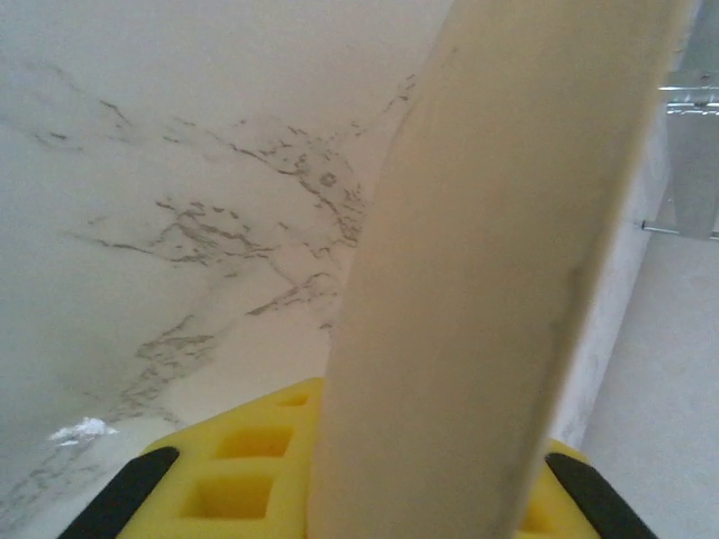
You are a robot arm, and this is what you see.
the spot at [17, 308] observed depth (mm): 71
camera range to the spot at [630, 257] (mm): 553
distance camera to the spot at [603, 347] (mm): 573
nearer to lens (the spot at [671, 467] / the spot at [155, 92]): spot at [155, 92]
